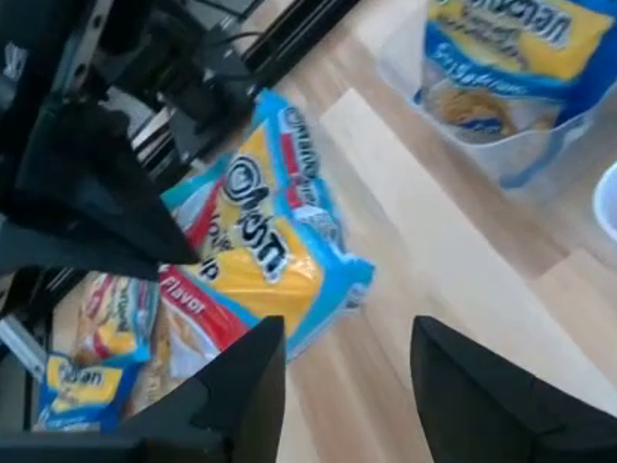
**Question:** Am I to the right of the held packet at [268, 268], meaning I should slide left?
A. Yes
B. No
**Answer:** A

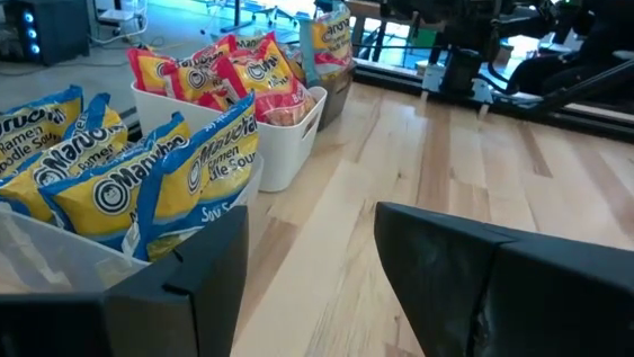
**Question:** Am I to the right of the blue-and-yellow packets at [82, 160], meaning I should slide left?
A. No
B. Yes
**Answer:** B

